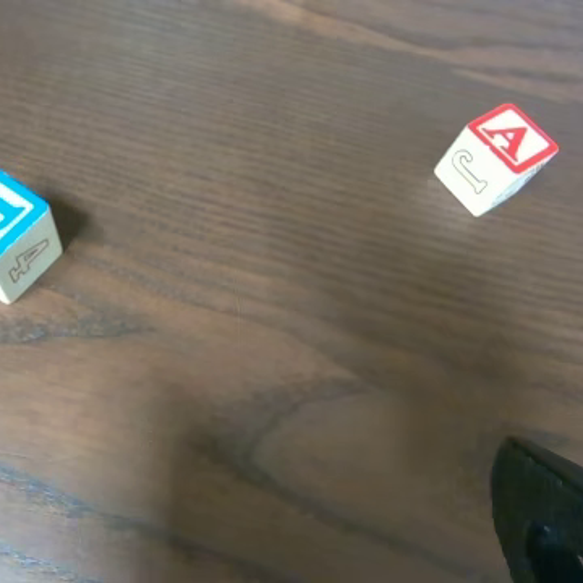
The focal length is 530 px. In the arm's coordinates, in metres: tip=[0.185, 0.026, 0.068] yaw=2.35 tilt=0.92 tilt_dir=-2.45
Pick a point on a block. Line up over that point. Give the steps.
Block: pixel (501, 151)
Going straight down, the gripper lands at: (199, 516)
Gap right in the image ≈ 0.114 m
Gap up in the image ≈ 0.132 m
Image right, in the arm's axes = (cos(yaw), sin(yaw)) = (cos(2.35), sin(2.35)) = (-0.703, 0.711)
Image up, in the arm's axes = (-sin(yaw), cos(yaw)) = (-0.711, -0.703)
Move = gap right * image right + gap up * image up = 0.114 * (-0.703, 0.711) + 0.132 * (-0.711, -0.703) = (-0.174, -0.012) m
Target = tip + move = (0.185, 0.026) + (-0.174, -0.012) = (0.011, 0.014) m
Distance to move = sqrt((-0.174)^2 + (-0.012)^2) = 0.174 m
Lined up before the move (within 0.02 m)? 0.174 >= 0.02, so no
